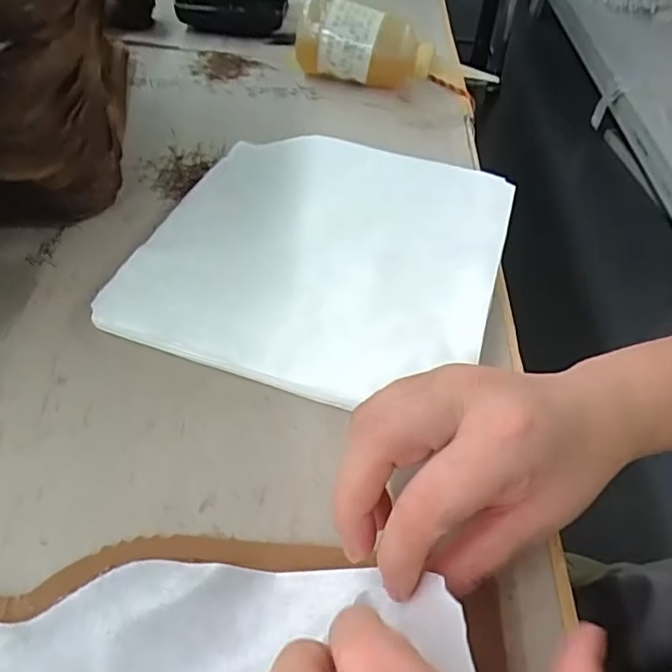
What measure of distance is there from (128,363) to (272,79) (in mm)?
325

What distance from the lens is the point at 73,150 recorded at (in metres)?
0.338

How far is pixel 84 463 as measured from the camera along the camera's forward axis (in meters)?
0.276

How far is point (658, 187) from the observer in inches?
68.94

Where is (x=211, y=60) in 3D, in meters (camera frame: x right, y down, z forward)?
(-0.114, -0.252, 0.530)

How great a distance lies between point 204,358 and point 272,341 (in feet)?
0.122

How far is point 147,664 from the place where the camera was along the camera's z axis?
221 millimetres

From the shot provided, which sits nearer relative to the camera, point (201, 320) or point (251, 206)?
point (201, 320)

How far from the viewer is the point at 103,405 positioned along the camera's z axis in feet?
0.970

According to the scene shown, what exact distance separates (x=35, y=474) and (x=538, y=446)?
222 mm

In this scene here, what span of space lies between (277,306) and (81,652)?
0.186 metres

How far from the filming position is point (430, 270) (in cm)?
36.7

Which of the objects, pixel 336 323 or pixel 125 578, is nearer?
pixel 125 578

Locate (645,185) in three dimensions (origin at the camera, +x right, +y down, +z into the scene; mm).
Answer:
(931, -452, 1748)

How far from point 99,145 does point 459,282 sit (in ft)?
0.804

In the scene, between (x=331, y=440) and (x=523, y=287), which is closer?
(x=331, y=440)

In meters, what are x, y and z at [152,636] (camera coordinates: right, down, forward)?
(-0.072, 0.117, 0.227)

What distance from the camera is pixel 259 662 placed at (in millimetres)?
222

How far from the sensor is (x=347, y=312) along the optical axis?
1.088 feet

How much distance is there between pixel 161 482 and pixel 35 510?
0.180 feet

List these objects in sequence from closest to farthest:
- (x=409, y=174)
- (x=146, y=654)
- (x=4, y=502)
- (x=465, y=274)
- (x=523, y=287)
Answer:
1. (x=146, y=654)
2. (x=4, y=502)
3. (x=465, y=274)
4. (x=409, y=174)
5. (x=523, y=287)

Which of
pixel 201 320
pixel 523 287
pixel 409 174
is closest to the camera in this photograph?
pixel 201 320

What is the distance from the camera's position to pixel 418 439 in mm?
206
